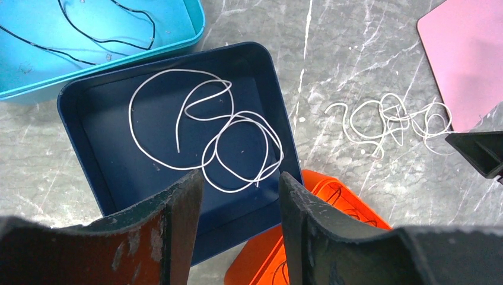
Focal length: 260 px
what move in the camera's directions, left/right, up/down and forward/back, gets the deep navy-blue rectangular plastic tray near column 126, row 177 to where the orange tray near column 259, row 267 is?
136 mm to the right, then 96 mm down, then 9 mm forward

Looking across the image horizontally, which side of the gripper fingers is the blue tray near column 35, row 69 on?
Left

If the gripper moves 50 mm forward, will its fingertips overshoot the blue tray near column 35, row 69? Return a boolean.
False

